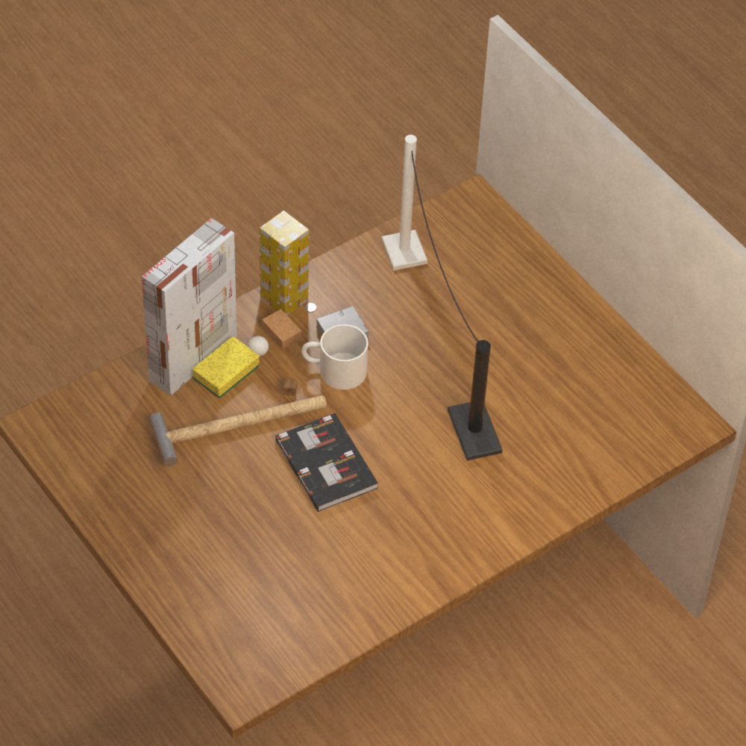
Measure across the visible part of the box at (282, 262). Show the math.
Actual size ≈ 9.5 cm
Edge pixels: (259, 262), (308, 262)
Apparent size = 308 − 259 = 49 px
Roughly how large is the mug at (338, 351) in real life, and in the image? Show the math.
Actual size ≈ 11.9 cm
Edge pixels: (325, 331), (359, 383)
Apparent size = √((359 − 325)² + (383 − 331)²) = 62 px
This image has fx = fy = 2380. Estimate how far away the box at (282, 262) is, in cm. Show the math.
Depth = focal length × actual size ÷ apparent size = 2380 × 9.5 ÷ 49 = 461.4 cm
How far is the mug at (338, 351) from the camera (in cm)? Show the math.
Depth = focal length × actual size ÷ apparent size = 2380 × 11.9 ÷ 62 = 456.8 cm
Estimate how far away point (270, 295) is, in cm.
470.8
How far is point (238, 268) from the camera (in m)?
5.646
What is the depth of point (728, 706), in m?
4.934
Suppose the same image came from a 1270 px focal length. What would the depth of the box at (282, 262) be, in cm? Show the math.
Depth = focal length × actual size ÷ apparent size = 1270 × 9.5 ÷ 49 = 246.2 cm
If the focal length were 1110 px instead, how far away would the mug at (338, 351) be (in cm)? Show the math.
Depth = focal length × actual size ÷ apparent size = 1110 × 11.9 ÷ 62 = 213.0 cm
